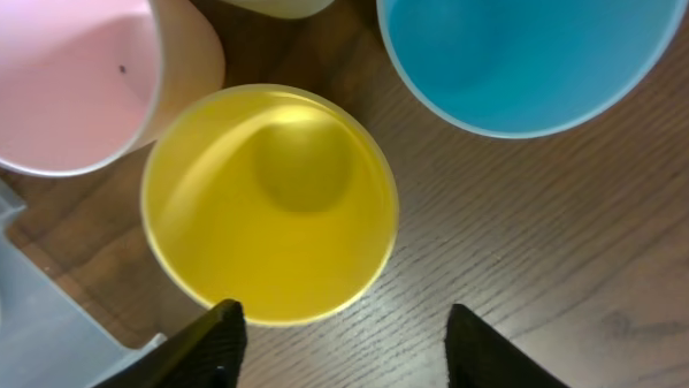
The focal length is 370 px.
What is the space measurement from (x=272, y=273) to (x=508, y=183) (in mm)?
127

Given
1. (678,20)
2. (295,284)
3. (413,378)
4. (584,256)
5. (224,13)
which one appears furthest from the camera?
(413,378)

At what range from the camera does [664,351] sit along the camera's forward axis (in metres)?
0.213

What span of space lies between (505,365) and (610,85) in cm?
8.2

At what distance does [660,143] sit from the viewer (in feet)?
0.604

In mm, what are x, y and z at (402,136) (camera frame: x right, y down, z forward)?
(29, -29, 188)

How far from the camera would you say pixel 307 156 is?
0.187m

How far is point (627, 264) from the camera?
20.1 centimetres

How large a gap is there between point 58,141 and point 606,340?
27.9cm

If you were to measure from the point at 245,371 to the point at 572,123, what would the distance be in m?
0.216

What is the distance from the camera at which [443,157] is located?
189mm

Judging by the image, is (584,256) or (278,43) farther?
(584,256)

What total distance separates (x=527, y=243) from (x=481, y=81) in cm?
8.9

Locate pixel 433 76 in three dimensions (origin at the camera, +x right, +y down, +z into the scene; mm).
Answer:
(42, -56, 179)

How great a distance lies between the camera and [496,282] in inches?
8.10

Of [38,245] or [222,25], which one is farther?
[38,245]

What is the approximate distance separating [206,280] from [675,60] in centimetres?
22.6

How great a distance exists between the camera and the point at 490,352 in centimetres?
6.9

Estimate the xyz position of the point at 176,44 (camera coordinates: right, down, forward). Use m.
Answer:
(-0.050, -0.045, 0.111)

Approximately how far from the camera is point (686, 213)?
0.193m

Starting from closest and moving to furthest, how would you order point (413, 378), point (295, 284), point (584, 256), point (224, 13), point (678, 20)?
point (678, 20), point (295, 284), point (224, 13), point (584, 256), point (413, 378)

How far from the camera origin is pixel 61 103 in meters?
0.132
